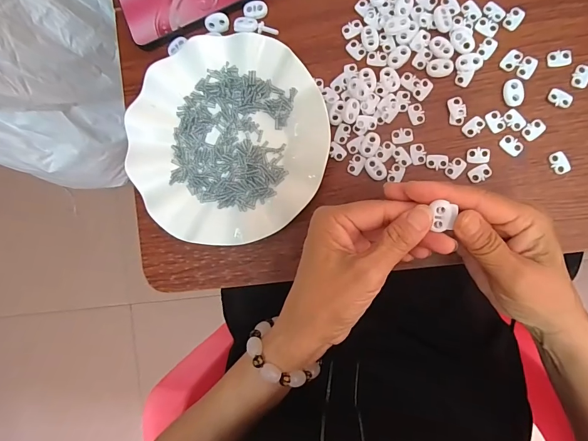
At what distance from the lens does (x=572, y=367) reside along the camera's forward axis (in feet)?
0.80

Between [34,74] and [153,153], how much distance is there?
1.116 ft

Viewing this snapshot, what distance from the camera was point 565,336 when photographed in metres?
0.24

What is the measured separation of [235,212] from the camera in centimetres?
32.8

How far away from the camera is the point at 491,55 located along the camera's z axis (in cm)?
29.3

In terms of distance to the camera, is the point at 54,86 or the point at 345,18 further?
the point at 54,86

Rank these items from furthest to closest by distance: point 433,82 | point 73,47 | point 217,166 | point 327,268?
point 73,47 > point 217,166 > point 433,82 > point 327,268

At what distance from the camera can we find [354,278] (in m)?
0.21

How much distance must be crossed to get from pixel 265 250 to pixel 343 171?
10.6 centimetres

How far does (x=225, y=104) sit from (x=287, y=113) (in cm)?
6.1

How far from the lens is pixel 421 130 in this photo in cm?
30.7

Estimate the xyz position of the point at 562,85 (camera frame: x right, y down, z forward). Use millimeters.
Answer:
(228, -115, 282)

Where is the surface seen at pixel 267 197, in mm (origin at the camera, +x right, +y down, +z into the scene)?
(-24, -22, 322)

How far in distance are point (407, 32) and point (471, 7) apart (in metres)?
0.06

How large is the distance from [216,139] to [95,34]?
1.315 feet

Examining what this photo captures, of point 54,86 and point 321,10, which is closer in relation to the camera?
point 321,10

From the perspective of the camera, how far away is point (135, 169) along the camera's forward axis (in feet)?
1.10

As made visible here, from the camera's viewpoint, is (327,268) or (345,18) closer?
(327,268)

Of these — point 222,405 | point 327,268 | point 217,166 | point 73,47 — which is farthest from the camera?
point 73,47

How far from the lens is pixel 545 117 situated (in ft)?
0.94

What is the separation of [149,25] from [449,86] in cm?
28.7

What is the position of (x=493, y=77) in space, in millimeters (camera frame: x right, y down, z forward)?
(174, -125, 293)

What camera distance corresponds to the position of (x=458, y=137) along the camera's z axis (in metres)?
0.30
